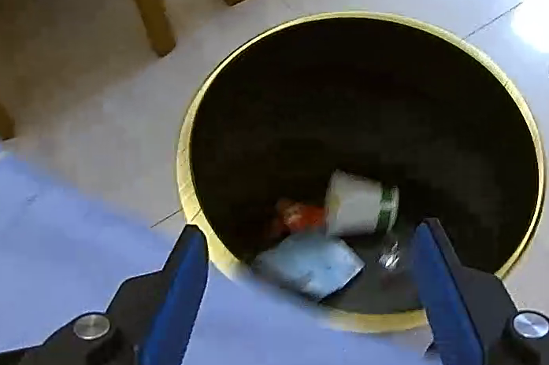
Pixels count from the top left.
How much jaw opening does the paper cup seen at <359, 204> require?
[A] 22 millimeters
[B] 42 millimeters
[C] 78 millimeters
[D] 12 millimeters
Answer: [C] 78 millimeters
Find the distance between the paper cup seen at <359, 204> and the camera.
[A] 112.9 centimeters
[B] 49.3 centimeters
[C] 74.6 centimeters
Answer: [B] 49.3 centimeters
